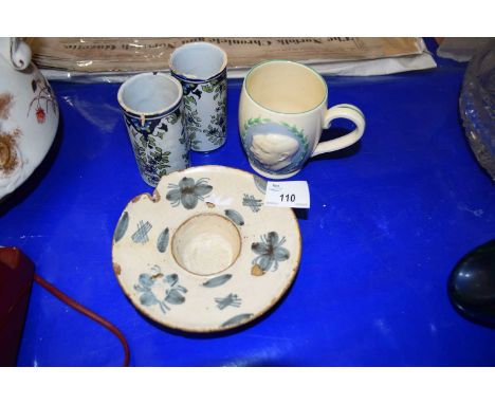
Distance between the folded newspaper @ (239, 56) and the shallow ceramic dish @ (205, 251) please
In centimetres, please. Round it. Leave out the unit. 24
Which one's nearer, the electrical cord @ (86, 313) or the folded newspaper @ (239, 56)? electrical cord
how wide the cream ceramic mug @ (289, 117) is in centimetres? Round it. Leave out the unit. 10
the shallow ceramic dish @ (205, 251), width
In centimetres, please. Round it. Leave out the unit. 15
